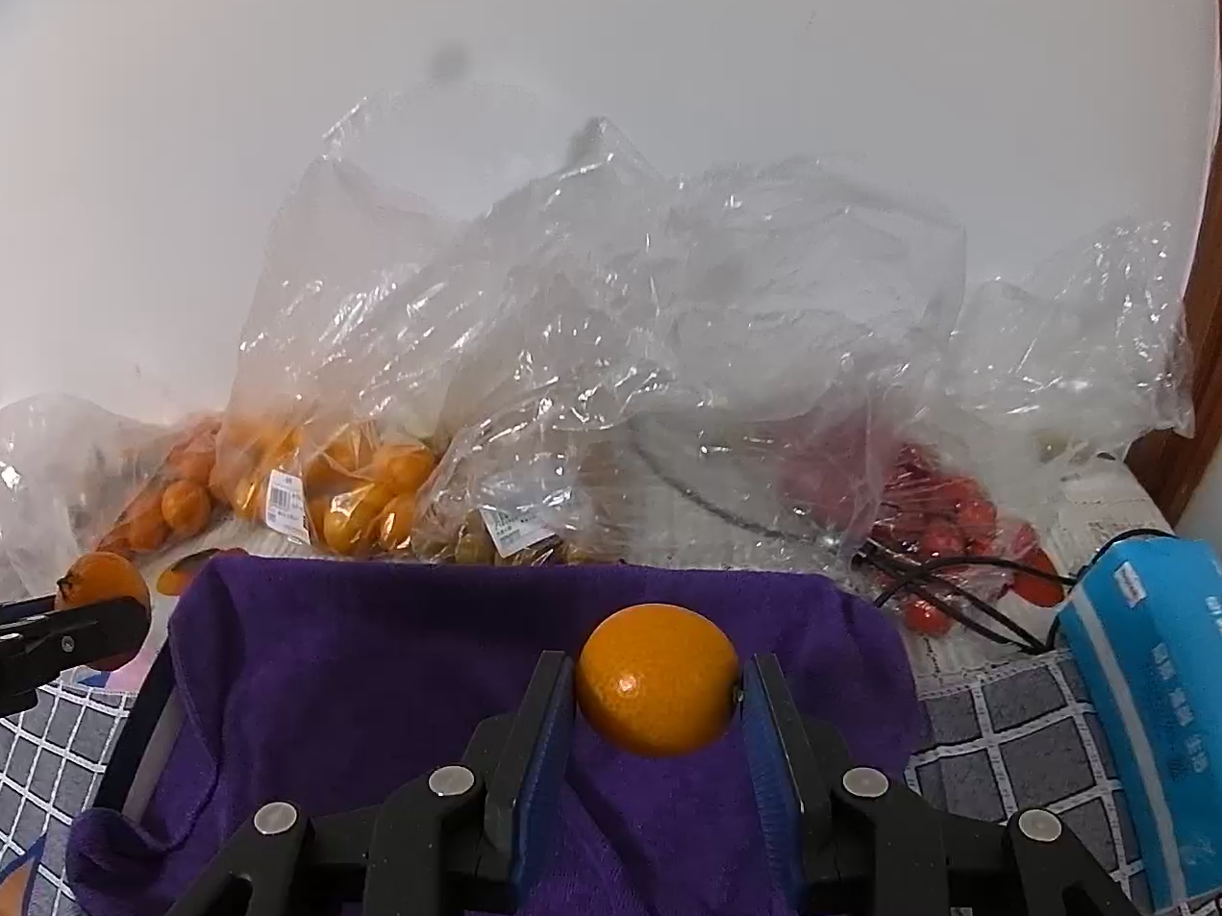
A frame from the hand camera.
The picture puts the smooth round orange at (655, 670) at a depth of 10.9 cm.
The estimated depth of the blue tissue pack from the camera is 17.3 cm.
To fit around the smooth round orange at (655, 670), the fingers should spread 3.1 cm.
The segment joining the smooth round orange at (655, 670) and the blue tissue pack at (1146, 635) has a length of 20.5 cm.
